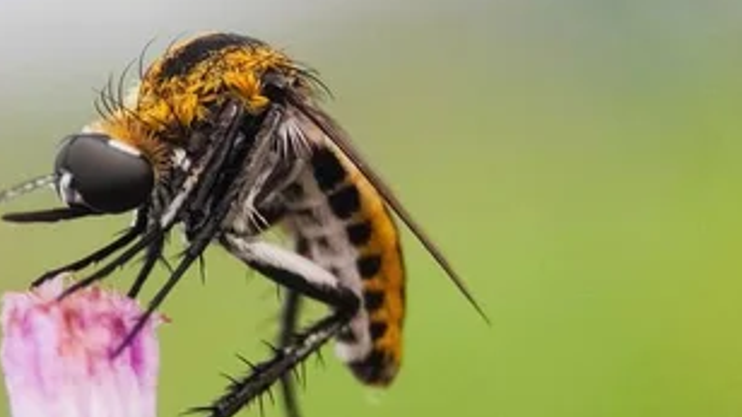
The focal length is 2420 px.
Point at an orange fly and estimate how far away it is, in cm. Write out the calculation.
Position in the image: (232, 194)
Edges: (92, 121), (473, 300)
Span in the image = √((473 - 92)² + (300 - 121)²) = 421 px
True span ≈ 1.1 cm
Depth = focal length × true span / span in the image = 2420 × 1.1 / 421 = 6.3 cm
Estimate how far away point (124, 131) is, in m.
0.06
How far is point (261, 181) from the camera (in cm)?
6.3
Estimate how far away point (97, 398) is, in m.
0.05
